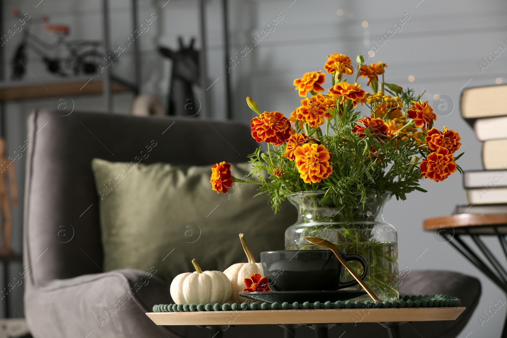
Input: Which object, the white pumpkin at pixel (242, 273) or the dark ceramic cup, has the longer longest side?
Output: dark ceramic cup
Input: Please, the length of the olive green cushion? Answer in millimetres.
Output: 379
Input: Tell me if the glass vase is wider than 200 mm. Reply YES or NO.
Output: NO.
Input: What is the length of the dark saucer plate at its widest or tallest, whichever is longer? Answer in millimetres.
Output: 149
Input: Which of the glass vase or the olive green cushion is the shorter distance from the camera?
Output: glass vase
